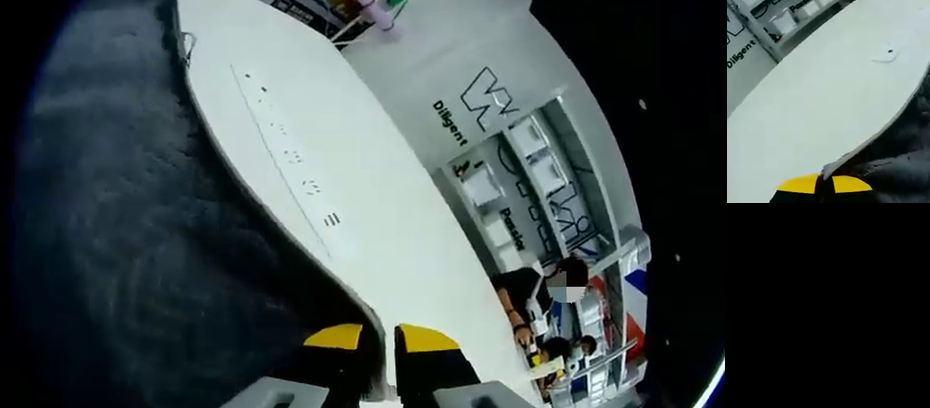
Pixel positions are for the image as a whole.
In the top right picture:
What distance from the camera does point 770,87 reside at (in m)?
0.584

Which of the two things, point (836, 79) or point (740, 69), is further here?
point (740, 69)

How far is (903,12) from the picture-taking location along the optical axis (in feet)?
1.303

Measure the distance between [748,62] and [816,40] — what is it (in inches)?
74.03

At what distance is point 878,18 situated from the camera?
465 mm

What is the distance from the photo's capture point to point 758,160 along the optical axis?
0.307 metres

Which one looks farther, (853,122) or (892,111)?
(853,122)

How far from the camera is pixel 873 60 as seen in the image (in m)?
0.319

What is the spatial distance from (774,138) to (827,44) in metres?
0.366

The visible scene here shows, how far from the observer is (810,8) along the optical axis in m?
1.921

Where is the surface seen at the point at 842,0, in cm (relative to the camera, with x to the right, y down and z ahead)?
(25.7, -172.1, 241.8)

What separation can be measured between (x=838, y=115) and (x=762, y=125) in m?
0.240

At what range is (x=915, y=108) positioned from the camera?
184mm

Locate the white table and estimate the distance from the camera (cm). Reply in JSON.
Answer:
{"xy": [827, 94], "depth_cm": 32.7}

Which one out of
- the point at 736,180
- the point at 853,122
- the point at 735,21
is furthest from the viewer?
the point at 735,21

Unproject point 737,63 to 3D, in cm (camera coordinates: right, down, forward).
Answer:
(-130.5, -54.5, 206.5)

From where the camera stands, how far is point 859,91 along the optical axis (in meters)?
0.277

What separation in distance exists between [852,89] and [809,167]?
15.2cm
